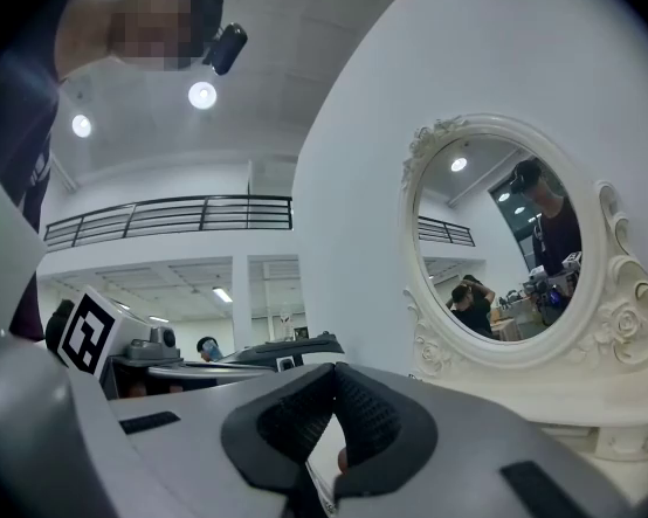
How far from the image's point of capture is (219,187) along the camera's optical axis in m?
3.25

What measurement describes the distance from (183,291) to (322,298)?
11.934ft

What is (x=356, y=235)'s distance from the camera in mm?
991

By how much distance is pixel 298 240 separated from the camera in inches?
105.01

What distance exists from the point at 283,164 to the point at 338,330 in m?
3.98

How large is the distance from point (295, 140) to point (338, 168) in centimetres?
323.1

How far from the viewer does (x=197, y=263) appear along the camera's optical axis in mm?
2558

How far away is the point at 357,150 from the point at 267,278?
119.55 inches

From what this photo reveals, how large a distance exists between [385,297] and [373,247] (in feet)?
0.81

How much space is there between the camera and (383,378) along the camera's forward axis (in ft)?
0.26

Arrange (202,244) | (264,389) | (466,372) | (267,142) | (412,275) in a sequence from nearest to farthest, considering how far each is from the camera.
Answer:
(264,389) → (466,372) → (412,275) → (202,244) → (267,142)

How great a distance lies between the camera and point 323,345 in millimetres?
804

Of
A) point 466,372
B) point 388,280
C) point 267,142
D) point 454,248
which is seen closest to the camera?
point 466,372

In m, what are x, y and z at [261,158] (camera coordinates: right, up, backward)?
(-1.427, 2.300, -3.713)

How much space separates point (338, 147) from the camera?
118.5cm

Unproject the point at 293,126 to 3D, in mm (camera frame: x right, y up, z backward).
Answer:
(-687, 2851, -3385)

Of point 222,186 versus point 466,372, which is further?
point 222,186

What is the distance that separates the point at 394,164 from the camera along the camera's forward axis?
662 millimetres

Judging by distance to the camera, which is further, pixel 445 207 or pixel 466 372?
pixel 445 207

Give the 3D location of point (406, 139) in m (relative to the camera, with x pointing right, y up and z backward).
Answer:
(0.303, 0.459, -0.573)

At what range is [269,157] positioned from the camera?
373.5 centimetres

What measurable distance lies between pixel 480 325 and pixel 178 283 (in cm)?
444.5

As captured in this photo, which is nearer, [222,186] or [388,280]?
[388,280]
